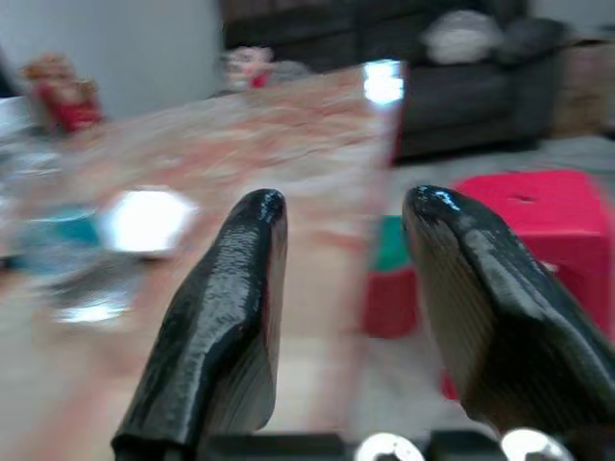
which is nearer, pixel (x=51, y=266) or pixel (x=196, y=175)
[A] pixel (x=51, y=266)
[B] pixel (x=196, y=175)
[A]
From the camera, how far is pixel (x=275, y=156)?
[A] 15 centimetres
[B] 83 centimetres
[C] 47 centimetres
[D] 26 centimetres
[C]
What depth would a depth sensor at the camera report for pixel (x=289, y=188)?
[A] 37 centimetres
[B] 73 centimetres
[A]
